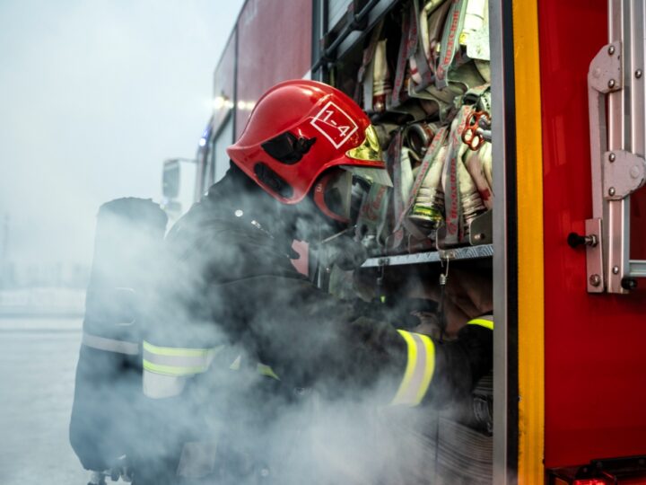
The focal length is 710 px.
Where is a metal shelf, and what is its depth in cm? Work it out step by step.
Pixel: (432, 256)
Edge pixels: (362, 265), (493, 250)
Size in pixels = sqrt((493 - 362)**2 + (265 - 250)**2) = 132 px
True size ~ 27.8 cm
Distance = focal length * true size / size in pixels = 710 * 27.8 / 132 = 149.5 cm
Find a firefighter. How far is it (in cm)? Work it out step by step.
Pixel: (272, 306)
Edge pixels: (225, 479), (336, 91)
Size in pixels = sqrt((336 - 225)**2 + (479 - 91)**2) = 404 px
True size ~ 74.9 cm
Distance = focal length * true size / size in pixels = 710 * 74.9 / 404 = 131.6 cm
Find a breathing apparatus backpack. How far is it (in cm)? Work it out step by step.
Pixel: (115, 335)
Edge pixels: (99, 480), (131, 198)
Size in pixels = sqrt((131 - 99)**2 + (480 - 198)**2) = 284 px
True size ~ 58.4 cm
Distance = focal length * true size / size in pixels = 710 * 58.4 / 284 = 146.0 cm
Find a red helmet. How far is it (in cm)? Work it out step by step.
Pixel: (306, 138)
Edge pixels: (227, 149), (374, 131)
Size in pixels = sqrt((374 - 227)**2 + (149 - 131)**2) = 148 px
True size ~ 31.4 cm
Distance = focal length * true size / size in pixels = 710 * 31.4 / 148 = 150.6 cm
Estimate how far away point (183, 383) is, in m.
1.327
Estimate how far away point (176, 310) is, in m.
1.301
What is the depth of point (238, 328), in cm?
125.9
